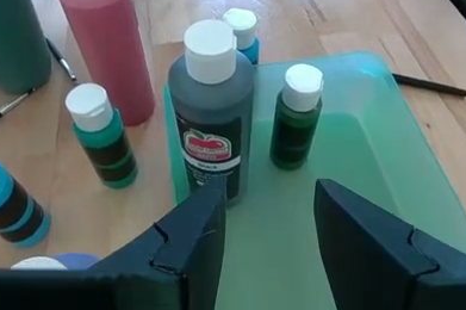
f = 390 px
Operator: Trading the positions of the tall grey bottle at (210,112) and the small green bottle at (297,116), which of them, the small green bottle at (297,116) or the tall grey bottle at (210,112), moves to the right?
Robot: the tall grey bottle
Operator: If this photo were turned upside down, would the small green bottle at (297,116) show up to the left or right of the tall grey bottle at (210,112)?
Robot: left
